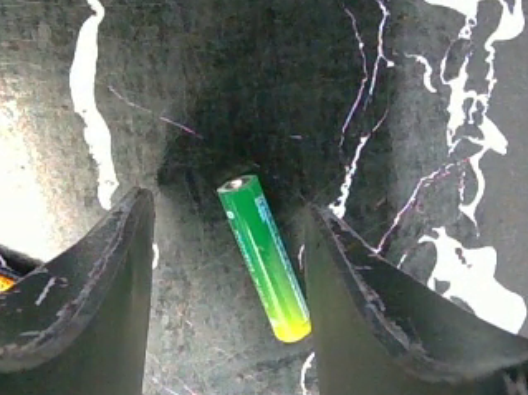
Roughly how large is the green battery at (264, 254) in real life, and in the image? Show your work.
Real size ≈ 4.5 cm
Endpoints: (235, 178), (298, 340)
Size in pixels = √((298 − 235)² + (340 − 178)²) = 174 px
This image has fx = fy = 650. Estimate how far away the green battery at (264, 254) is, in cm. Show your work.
Distance from the camera = focal length × real size / size in pixels = 650 × 4.5 / 174 = 16.8 cm
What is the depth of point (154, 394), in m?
0.10
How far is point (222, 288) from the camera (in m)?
0.17
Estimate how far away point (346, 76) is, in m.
0.15
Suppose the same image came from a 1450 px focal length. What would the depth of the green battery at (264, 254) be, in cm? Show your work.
Distance from the camera = focal length × real size / size in pixels = 1450 × 4.5 / 174 = 37.5 cm
